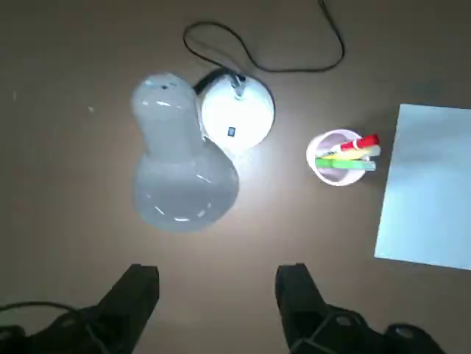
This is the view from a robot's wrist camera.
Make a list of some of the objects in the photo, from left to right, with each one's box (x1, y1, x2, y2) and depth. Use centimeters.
- white desk lamp: [202, 75, 275, 156], 52.8 cm
- white cup: [306, 129, 365, 186], 49.5 cm
- green marker: [315, 159, 376, 171], 50.8 cm
- yellow marker: [321, 145, 380, 160], 41.8 cm
- red marker: [326, 134, 380, 155], 41.5 cm
- light blue paper: [375, 105, 471, 270], 53.8 cm

